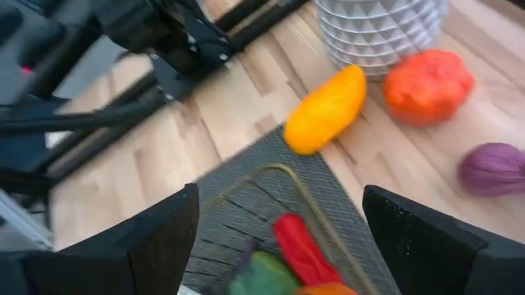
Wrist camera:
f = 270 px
Depth estimate for the red pepper, please.
Answer:
10 inches.
Say whether the red pepper is left of the gripper. Answer yes or no.
Answer:
No.
What is the distance between the camera and the white patterned pot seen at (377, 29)?
Answer:
9 inches.
Please give the horizontal and the vertical move that line up the jaws with the white patterned pot.
Answer:
Right: 4 inches / up: 3 inches.
